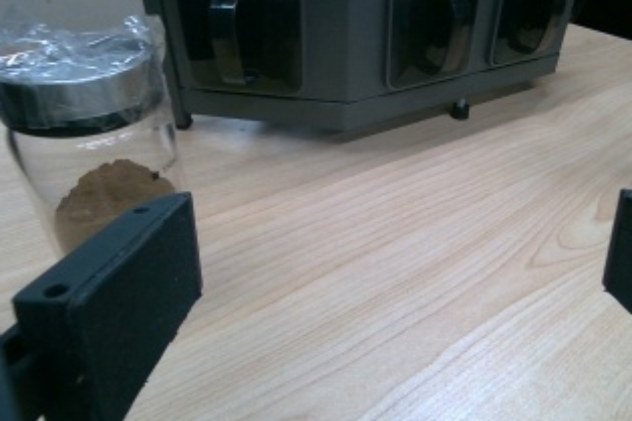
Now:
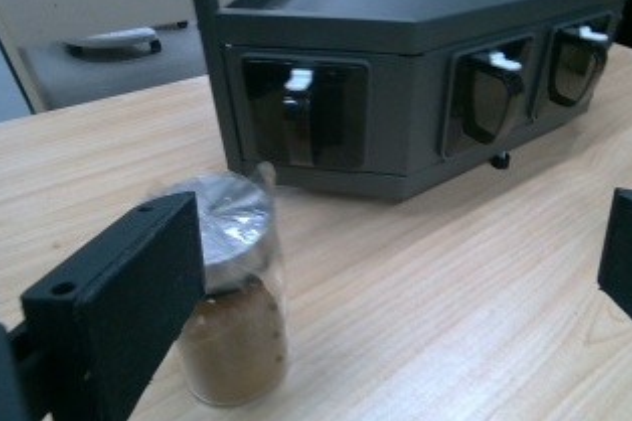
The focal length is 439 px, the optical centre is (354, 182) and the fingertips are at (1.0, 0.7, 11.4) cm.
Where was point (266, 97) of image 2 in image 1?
[195, 6]
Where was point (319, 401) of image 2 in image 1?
[216, 305]
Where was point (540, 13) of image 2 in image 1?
out of view
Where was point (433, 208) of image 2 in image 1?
[381, 147]
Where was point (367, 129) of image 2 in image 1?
[302, 45]
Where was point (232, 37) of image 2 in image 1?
out of view
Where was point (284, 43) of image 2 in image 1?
out of view
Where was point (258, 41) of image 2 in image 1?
out of view
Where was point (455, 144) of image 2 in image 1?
[402, 73]
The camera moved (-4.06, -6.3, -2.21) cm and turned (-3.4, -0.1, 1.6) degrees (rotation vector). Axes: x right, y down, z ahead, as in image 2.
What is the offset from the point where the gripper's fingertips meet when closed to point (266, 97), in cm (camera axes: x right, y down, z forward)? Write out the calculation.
Same point in image 1: (195, 6)
Lens distortion: small
With the camera's turn undone = (195, 6) rotated by (3.4, 0.1, -1.6) degrees = (186, -20)
Disparity in y = -20 - 97 = -117 px
Pixels from centre = -20 - 182 = -202 px
Depth = (focal length * move down - pixels from centre * move ahead) / disparity = (439 * (-6.3) - (-202) * (-2.21)) / (-117) = (-2765.7 - 446.42) / (-117) = -3212.12 / (-117) = 27.5 cm
Right of the camera = (x - centre x) * depth / focal length = (266 - 354) * 27.5 / 439 = -5.5 cm
Down from the camera = (y - centre y) * depth / focal length = (97 - 182) * 27.5 / 439 = -5.3 cm
From the fingertips = (right, down, depth) - fingertips = (-5.5, -5.3, 27.5) - (1.0, 0.7, 11.4) = (-6.5, -6.0, 16.1) cm
Between the fingers? no
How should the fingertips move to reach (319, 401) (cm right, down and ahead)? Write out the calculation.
Same point in image 1: (216, 305)
Lens distortion: small
With the camera's turn undone = (216, 305) rotated by (3.4, 0.1, -1.6) degrees = (222, 281)
Disparity in y = 281 - 401 = -120 px
Pixels from centre = 281 - 182 = 99 px
Depth = (focal length * move down - pixels from centre * move ahead) / disparity = (439 * (-6.3) - 99 * (-2.21)) / (-120) = (-2765.7 - (-218.79)) / (-120) = -2546.91 / (-120) = 21.2 cm
Right of the camera = (x - centre x) * depth / focal length = (319 - 354) * 21.2 / 439 = -1.7 cm
Down from the camera = (y - centre y) * depth / focal length = (401 - 182) * 21.2 / 439 = 10.6 cm
From the fingertips = (right, down, depth) - fingertips = (-1.7, 10.6, 21.2) - (1.0, 0.7, 11.4) = (-2.7, 9.9, 9.8) cm
Between the fingers? no
